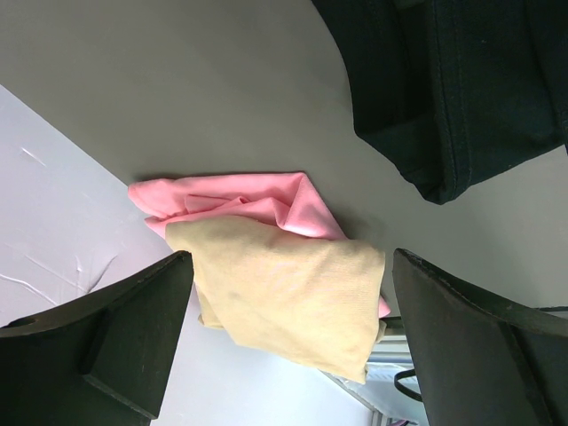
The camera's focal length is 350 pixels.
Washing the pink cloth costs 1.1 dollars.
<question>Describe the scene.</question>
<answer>A gripper is over a grey surface with crumpled fabric on it. A tan cloth lies over a pink one near the gripper, and a dark cloth is at the upper right. A shiny white surface is visible on the left.</answer>
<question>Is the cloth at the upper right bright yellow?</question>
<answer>No, it's very dark, nearly black.</answer>
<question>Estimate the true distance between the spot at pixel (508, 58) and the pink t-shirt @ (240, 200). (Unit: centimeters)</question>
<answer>20.0 cm.</answer>
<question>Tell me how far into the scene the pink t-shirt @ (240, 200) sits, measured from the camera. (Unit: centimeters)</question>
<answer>28.2 cm.</answer>
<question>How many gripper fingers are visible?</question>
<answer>Two</answer>
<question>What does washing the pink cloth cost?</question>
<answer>1.1 dollars</answer>
